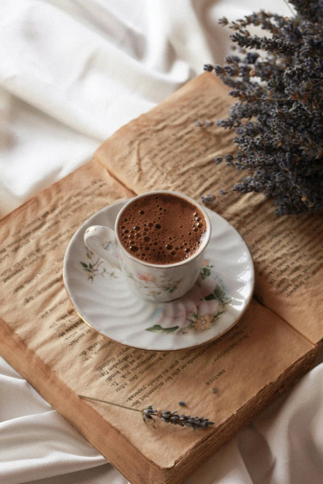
(1) The length of the lavender sprig at (163, 415) is what?
Solution: Around 81 mm long.
(2) Determine whether the white porcelain teacup is narrower than 200 mm. Write 1 for yes and 0 for no.
Solution: 1
(3) I'm curious how wide the white saucer is.
Solution: I'd say 117 mm.
(4) I'm about to grab the dark brown coffee. How wide is it?
Solution: Close to 54 mm.
